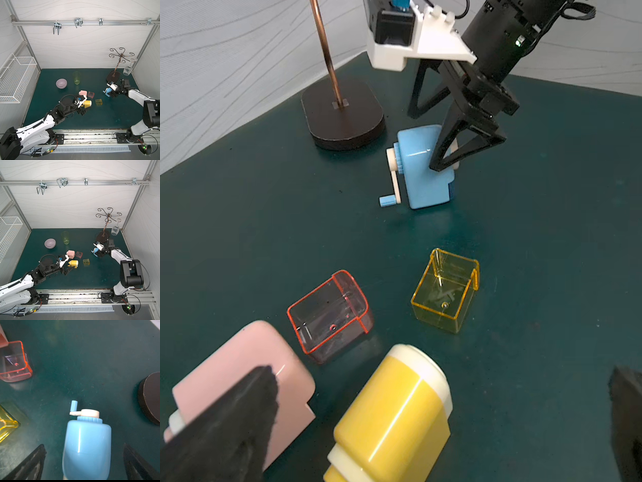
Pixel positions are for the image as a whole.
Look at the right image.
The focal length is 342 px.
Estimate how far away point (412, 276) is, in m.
0.347
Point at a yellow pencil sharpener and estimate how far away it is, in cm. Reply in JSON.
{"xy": [391, 430], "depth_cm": 18.6}
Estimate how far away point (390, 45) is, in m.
0.264
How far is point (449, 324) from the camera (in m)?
0.294
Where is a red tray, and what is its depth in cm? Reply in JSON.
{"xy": [329, 316], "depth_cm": 31.9}
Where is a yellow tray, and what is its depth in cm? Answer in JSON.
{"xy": [446, 292], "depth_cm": 33.0}
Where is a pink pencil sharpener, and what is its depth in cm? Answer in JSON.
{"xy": [253, 347], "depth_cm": 22.6}
